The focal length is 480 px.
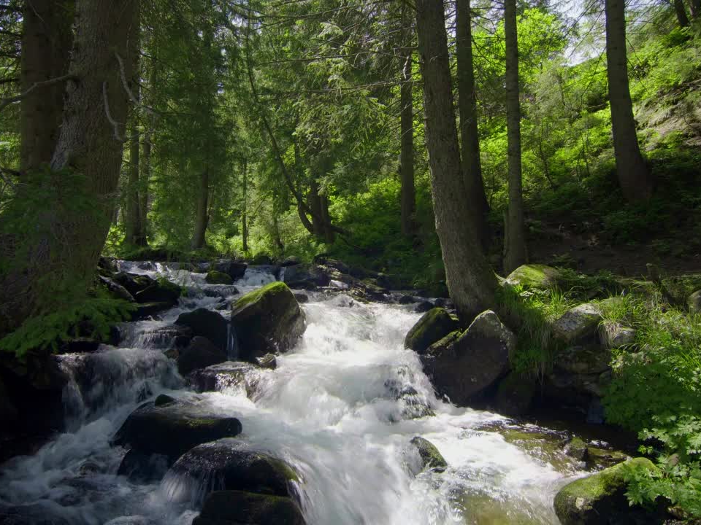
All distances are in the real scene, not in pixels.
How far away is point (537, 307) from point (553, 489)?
10.2ft

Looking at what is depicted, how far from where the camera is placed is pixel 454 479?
5373 millimetres

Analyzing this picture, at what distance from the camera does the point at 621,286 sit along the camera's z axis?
7951 millimetres

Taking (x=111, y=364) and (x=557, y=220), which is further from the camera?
(x=557, y=220)

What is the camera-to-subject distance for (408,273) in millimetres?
14986

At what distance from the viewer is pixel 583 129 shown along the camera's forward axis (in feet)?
45.6

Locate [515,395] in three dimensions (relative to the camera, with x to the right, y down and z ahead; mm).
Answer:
(2388, 1940, 7110)

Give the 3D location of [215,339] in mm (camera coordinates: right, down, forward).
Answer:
(-2526, 1434, 8855)

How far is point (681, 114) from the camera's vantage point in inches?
525

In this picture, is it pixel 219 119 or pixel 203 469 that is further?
pixel 219 119

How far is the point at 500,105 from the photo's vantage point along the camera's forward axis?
40.4 ft

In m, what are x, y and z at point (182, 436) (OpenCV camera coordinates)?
(-1.97, 2.04, 5.57)

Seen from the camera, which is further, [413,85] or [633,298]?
[413,85]

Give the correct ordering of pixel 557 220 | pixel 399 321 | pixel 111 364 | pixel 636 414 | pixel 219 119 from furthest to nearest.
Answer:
pixel 557 220
pixel 399 321
pixel 219 119
pixel 111 364
pixel 636 414

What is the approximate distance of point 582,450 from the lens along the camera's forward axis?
18.9ft

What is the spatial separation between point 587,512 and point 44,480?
18.1 ft

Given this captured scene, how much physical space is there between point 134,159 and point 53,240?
5.48 metres

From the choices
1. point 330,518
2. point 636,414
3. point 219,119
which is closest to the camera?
point 330,518

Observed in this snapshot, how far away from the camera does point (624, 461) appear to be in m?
5.48

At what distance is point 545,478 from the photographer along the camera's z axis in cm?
538

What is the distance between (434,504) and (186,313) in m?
6.01

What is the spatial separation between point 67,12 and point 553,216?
11560 millimetres

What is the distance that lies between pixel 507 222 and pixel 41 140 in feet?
29.2
